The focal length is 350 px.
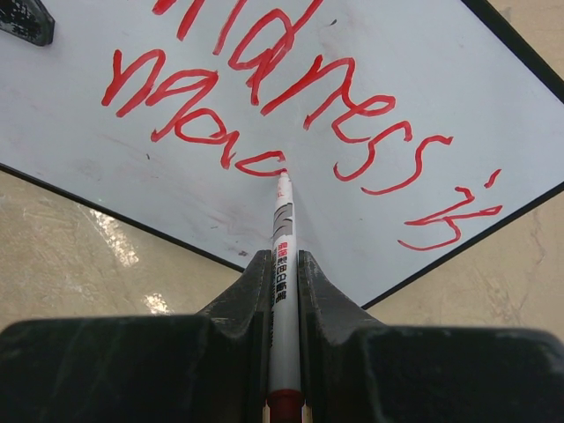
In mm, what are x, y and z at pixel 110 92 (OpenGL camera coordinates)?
(-86, 60, -166)

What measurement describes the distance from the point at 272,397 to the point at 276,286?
0.130ft

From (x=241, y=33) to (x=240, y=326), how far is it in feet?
0.409

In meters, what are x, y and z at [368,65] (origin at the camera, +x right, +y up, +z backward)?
(0.035, 0.067, -0.152)

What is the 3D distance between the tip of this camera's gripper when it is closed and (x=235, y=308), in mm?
65

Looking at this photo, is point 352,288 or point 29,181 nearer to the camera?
point 29,181

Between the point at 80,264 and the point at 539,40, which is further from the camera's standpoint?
the point at 539,40

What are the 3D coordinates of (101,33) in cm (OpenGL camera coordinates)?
(-8.1, 7.9, -14.7)

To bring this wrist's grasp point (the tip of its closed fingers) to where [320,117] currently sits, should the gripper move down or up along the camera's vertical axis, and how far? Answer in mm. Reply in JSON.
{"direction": "up", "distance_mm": 67}

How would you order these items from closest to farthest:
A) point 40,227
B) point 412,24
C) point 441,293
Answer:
point 412,24 → point 40,227 → point 441,293

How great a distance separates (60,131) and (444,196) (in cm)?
21.5

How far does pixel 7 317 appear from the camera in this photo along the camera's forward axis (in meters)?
0.234

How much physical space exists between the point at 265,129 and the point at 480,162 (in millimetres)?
115

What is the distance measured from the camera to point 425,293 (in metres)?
0.316

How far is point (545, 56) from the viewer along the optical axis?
1.098ft

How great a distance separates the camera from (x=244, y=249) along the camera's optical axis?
0.241 meters

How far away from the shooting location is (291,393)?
8.6cm

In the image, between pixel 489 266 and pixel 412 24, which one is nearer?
pixel 412 24

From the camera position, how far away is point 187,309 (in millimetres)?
264

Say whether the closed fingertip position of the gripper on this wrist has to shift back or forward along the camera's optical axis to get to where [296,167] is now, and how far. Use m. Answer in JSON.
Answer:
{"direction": "forward", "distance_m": 0.042}

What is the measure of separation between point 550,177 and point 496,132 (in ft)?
0.156

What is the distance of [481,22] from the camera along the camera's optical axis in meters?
0.138

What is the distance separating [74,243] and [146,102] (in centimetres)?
13.2

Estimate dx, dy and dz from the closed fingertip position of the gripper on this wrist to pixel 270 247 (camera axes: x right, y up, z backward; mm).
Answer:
(-11, -3, -88)

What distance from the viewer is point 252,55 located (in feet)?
0.497

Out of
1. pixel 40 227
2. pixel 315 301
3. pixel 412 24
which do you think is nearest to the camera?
pixel 315 301

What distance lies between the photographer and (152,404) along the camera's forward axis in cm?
2.9
